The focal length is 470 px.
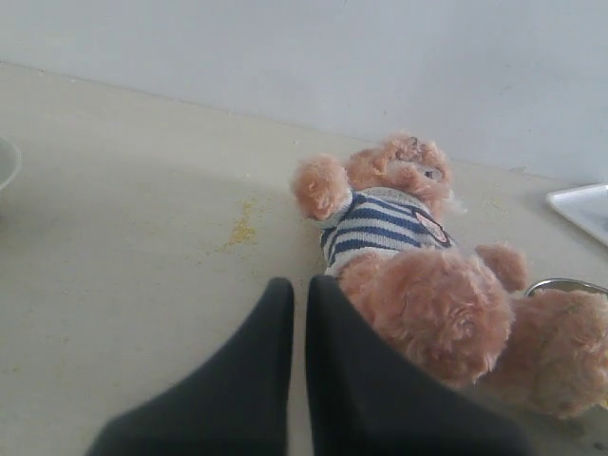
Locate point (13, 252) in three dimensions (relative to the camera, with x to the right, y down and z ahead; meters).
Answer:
(-0.222, 0.035, 0.364)

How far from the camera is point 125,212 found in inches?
17.04

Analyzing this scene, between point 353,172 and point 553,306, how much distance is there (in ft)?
0.721

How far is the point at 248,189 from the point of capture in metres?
0.510

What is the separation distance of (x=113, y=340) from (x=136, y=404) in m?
0.052

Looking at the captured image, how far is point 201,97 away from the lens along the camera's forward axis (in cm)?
65.9

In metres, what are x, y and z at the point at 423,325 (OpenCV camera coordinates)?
(0.060, 0.059, 0.234)

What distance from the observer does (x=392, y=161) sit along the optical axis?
0.449 metres

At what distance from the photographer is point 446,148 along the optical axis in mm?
691

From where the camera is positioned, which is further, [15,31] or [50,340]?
[15,31]

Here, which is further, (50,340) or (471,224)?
(471,224)

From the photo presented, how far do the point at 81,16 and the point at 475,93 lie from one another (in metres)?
0.523

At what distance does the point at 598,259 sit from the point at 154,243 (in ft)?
1.599

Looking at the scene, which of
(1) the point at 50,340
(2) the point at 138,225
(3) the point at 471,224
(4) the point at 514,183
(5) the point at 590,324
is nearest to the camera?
(5) the point at 590,324

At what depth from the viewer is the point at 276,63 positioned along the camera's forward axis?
0.624 metres

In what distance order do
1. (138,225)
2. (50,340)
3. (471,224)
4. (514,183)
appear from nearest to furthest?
1. (50,340)
2. (138,225)
3. (471,224)
4. (514,183)

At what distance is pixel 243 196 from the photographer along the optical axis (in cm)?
49.7

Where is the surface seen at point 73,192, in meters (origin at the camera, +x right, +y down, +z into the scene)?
(-0.214, -0.013, 0.442)

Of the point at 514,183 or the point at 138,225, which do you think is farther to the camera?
the point at 514,183

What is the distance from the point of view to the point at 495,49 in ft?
1.968

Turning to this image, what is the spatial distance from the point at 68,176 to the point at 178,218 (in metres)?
0.120

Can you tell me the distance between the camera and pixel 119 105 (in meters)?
0.613

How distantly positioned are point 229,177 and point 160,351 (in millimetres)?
246
